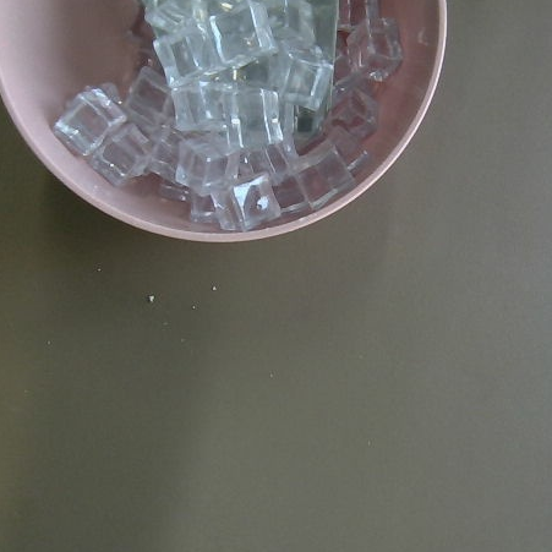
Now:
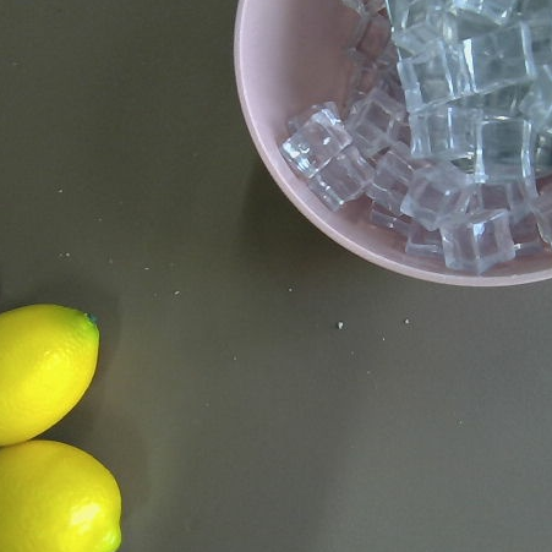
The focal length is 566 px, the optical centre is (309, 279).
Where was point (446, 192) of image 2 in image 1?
[207, 160]
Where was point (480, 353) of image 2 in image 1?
[283, 310]
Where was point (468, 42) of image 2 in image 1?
[213, 20]
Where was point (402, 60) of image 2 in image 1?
[158, 39]
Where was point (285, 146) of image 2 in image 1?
[59, 126]
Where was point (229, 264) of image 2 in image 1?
[34, 250]
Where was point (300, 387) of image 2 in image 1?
[118, 362]
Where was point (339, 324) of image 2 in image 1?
[150, 298]
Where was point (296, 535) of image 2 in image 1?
[128, 504]
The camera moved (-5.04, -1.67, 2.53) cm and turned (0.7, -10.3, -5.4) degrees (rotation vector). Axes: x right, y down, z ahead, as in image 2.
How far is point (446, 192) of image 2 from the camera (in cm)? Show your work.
Match in image 1: (207, 160)
Lens distortion: small
Without the rotation = (207, 160) rotated by (-0.7, 10.3, 5.4) degrees = (321, 165)
Disparity in x = 321 − 446 = -125 px
Pixels from centre = 321 − 309 = 12 px
Depth = (focal length × move right − pixels from centre × move ahead) ÷ disparity = (566 × (-5.04) − 12 × 2.53) ÷ (-125) = (-2852.64 − 30.36) ÷ (-125) = -2883 ÷ (-125) = 23.1 cm
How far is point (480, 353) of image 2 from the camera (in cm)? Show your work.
Match in image 1: (283, 310)
Lens distortion: small
Without the rotation = (283, 310) rotated by (-0.7, 10.3, 5.4) degrees = (382, 319)
Disparity in x = 382 − 480 = -98 px
Pixels from centre = 382 − 309 = 73 px
Depth = (focal length × move right − pixels from centre × move ahead) ÷ disparity = (566 × (-5.04) − 73 × 2.53) ÷ (-98) = (-2852.64 − 184.69) ÷ (-98) = -3037.33 ÷ (-98) = 31.0 cm
